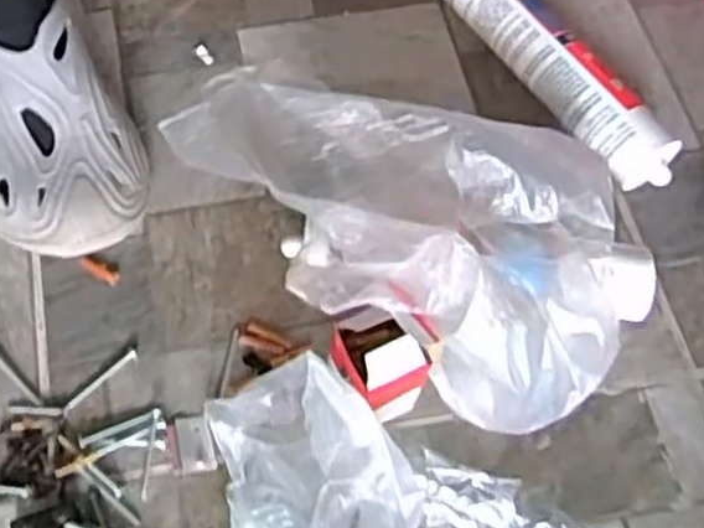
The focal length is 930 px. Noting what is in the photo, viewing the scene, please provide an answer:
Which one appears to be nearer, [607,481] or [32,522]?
[32,522]

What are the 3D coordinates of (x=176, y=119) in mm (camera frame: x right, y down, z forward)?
(-108, -89, 562)

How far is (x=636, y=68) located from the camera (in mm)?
731

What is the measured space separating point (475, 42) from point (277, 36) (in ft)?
0.502

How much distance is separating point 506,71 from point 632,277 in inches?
7.74

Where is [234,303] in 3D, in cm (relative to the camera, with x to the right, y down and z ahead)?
(-7.7, 2.5, 60.7)

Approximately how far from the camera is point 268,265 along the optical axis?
62.1 centimetres

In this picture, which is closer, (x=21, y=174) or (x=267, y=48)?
(x=21, y=174)

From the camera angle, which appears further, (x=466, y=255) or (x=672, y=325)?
(x=672, y=325)

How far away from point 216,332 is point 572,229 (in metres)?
0.229

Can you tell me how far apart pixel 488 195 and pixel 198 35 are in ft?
0.947

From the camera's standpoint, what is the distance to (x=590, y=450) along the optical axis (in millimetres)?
593

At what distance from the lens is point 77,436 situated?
55.4cm

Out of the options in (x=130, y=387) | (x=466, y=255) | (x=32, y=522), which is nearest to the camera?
(x=466, y=255)

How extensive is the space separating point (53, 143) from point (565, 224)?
0.323 meters

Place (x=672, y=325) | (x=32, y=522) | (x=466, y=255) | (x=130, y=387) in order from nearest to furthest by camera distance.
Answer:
(x=466, y=255) → (x=32, y=522) → (x=130, y=387) → (x=672, y=325)

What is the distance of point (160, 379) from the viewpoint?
58.0cm

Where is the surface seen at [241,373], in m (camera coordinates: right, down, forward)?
(-0.071, 0.069, 0.586)

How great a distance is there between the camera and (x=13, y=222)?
0.575 metres

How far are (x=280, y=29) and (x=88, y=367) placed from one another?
30.1 cm

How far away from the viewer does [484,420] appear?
56.4cm

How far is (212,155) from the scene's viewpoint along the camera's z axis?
0.534 m

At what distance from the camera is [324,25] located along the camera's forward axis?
2.352 feet
